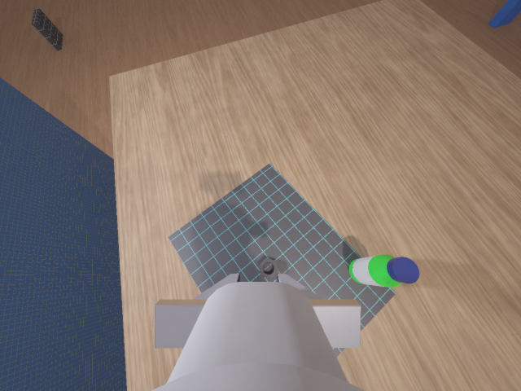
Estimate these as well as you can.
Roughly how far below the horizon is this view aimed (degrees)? 68 degrees
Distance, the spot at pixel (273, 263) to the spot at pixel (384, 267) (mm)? 167 mm
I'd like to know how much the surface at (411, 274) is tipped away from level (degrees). 0 degrees
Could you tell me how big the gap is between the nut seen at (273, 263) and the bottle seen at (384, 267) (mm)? 126 mm
